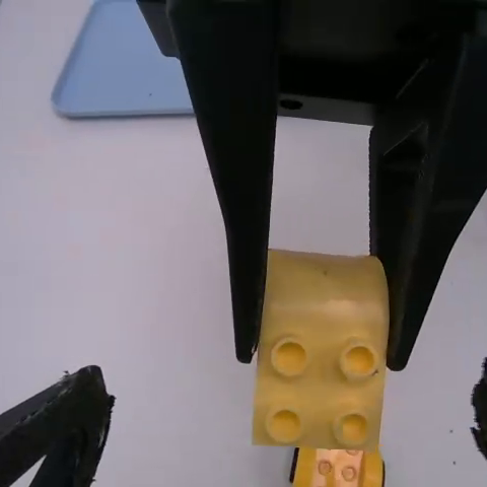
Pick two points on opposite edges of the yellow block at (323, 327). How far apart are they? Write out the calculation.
Real size ≈ 4.7 cm
Opposite edges: (315, 447), (328, 255)
Size in pixels = √((328 - 315)² + (447 - 255)²) = 192 px
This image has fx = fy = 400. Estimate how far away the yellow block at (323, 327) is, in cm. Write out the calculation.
Depth = focal length × real size / size in pixels = 400 × 4.7 / 192 = 9.8 cm
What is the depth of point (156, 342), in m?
0.325
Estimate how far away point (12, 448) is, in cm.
6.3
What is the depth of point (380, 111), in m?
0.122
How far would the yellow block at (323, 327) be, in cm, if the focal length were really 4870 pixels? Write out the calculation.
Depth = focal length × real size / size in pixels = 4870 × 4.7 / 192 = 119.2 cm
